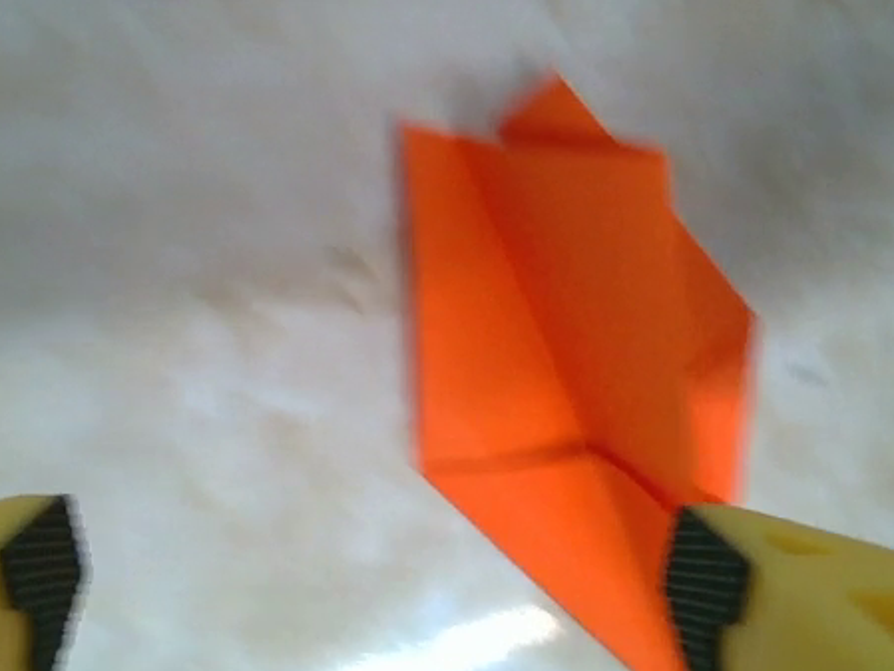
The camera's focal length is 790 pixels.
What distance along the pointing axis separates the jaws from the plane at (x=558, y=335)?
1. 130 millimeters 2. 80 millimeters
1
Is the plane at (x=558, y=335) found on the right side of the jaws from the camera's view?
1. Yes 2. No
1
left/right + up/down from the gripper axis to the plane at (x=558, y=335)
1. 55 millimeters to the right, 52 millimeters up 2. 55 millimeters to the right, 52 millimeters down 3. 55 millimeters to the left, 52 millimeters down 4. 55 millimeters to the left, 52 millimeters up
2
